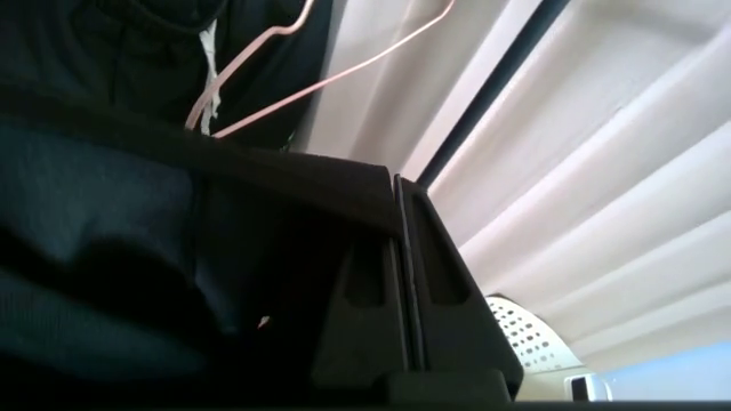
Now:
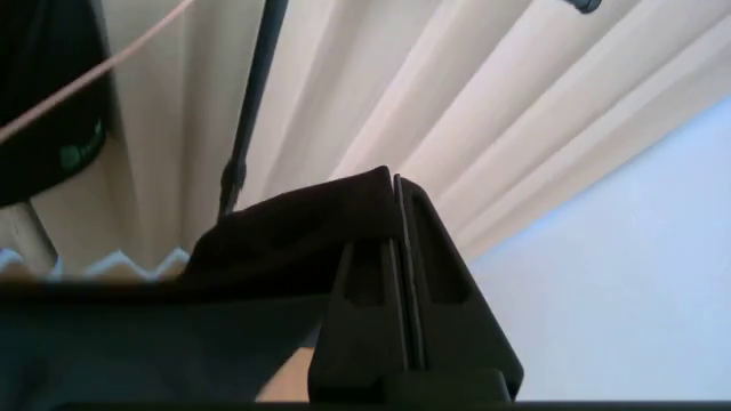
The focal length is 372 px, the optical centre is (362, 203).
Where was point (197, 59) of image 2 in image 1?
[387, 97]
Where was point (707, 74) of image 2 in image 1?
out of view
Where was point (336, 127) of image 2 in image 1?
[502, 183]
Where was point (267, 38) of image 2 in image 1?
[507, 70]
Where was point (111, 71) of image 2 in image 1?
[318, 95]
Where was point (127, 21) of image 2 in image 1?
[348, 54]
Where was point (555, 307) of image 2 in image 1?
out of view
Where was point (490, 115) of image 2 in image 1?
[685, 202]
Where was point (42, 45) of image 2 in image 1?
[283, 64]
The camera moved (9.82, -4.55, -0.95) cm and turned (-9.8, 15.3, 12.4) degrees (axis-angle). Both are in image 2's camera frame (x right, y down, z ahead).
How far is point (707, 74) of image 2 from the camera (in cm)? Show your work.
Same point in image 1: out of view, so can't triangulate
Depth ≈ 80.3 cm
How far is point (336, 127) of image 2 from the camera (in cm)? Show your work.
Same point in image 1: (502, 183)
Lens distortion: small
Corrected for the turn = (502, 183) rotated by (9.8, -15.3, -12.4) degrees = (386, 103)
Shift in x = 386 - 336 = 50 px
Pixels from centre = 386 - 362 = 24 px
Depth = (focal length * move right - pixels from centre * move ahead) / shift = (372 * 9.82 - 24 * (-0.95)) / 50 = (3653.04 - (-22.8)) / 50 = 3675.84 / 50 = 73.5 cm
